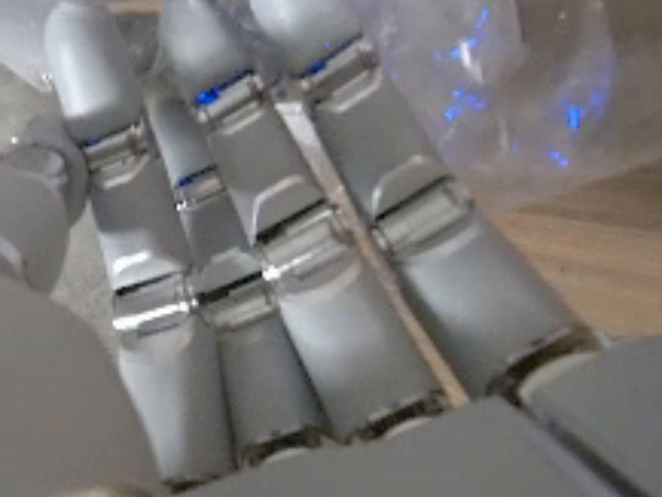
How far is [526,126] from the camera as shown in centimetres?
25.4

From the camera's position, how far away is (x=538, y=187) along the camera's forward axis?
0.268 metres

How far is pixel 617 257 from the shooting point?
0.263 m

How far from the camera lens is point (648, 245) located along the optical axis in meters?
0.251

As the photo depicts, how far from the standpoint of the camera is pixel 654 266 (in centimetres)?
25.4

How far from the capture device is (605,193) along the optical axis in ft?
0.819
